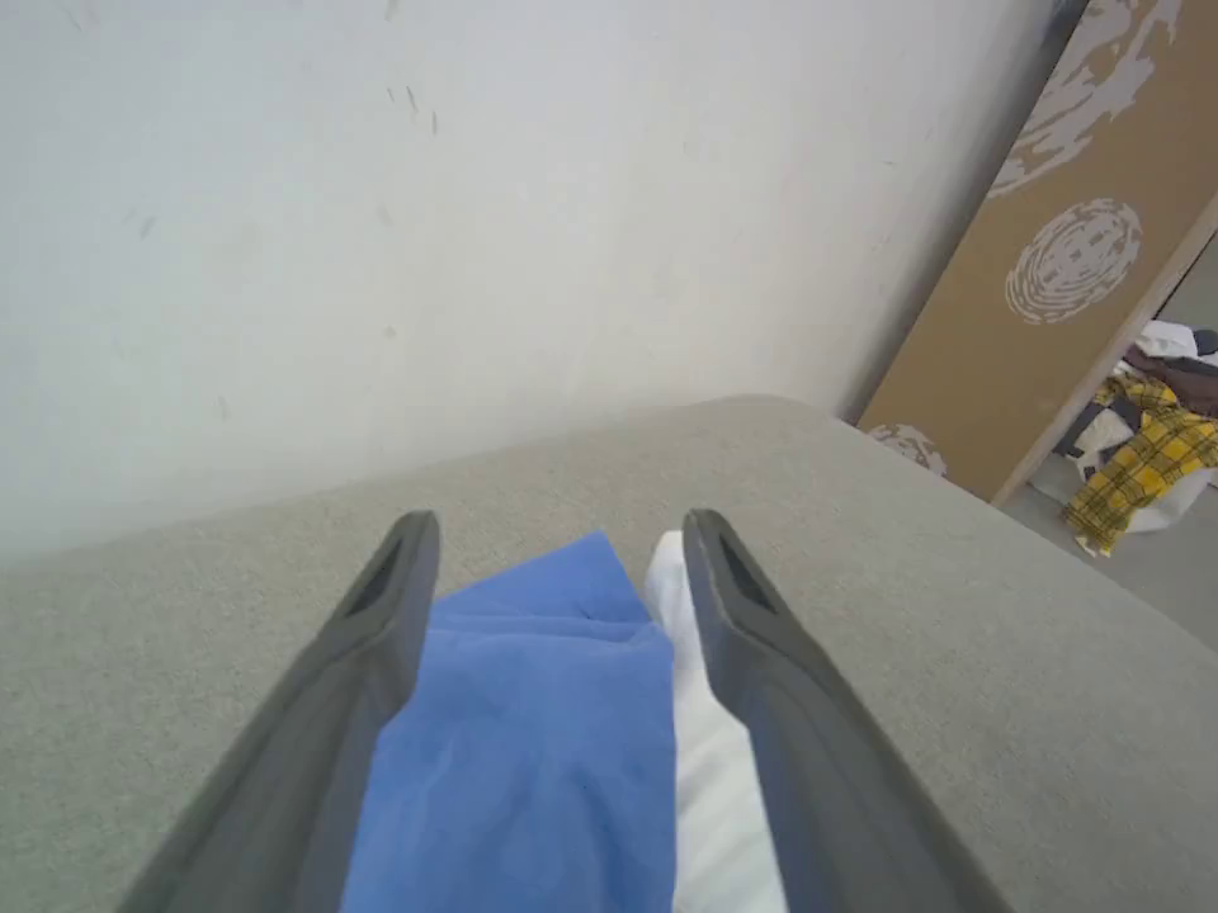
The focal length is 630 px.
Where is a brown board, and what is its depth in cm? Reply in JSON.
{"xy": [1084, 240], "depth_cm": 75.3}
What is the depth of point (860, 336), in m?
1.086
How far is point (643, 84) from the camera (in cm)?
51.6
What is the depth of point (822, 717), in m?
0.066
